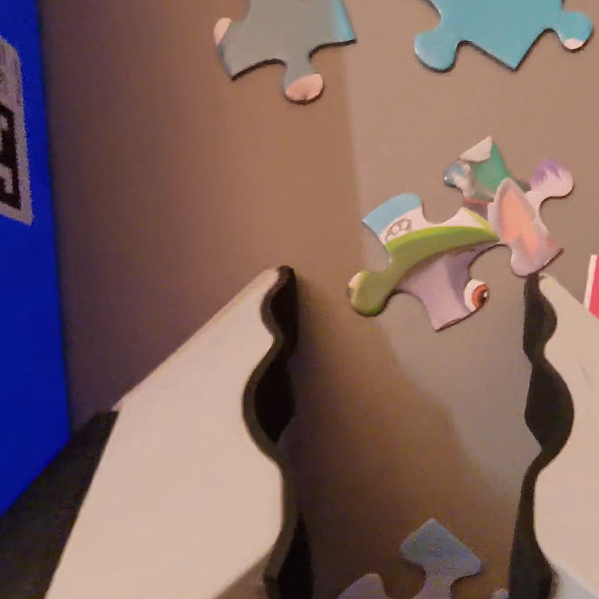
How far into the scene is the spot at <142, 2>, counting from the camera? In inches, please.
6.8

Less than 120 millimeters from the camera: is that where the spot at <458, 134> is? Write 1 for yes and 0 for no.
0

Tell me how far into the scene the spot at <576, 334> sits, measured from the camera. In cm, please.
10.3

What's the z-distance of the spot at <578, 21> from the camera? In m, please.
0.150

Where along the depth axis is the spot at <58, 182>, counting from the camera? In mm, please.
172

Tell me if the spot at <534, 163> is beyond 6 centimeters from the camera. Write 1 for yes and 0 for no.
1

